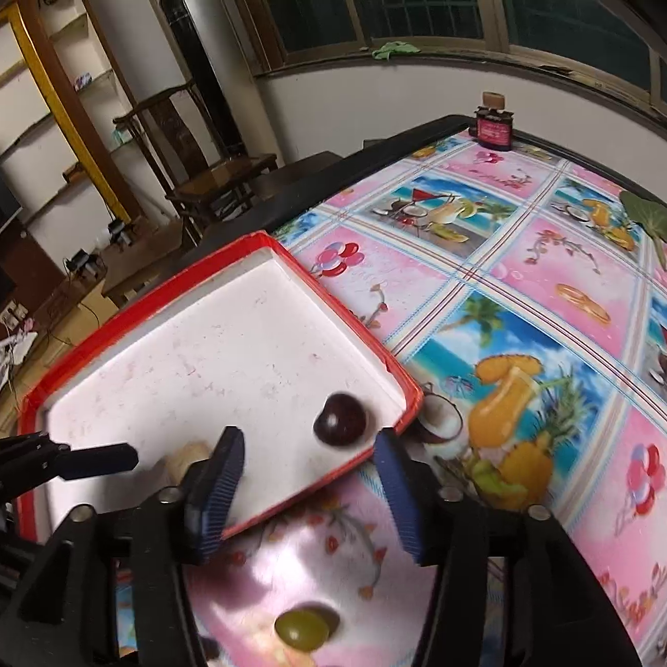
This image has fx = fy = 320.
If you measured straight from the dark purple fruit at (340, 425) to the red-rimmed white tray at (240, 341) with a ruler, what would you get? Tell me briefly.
Approximately 10.9 cm.
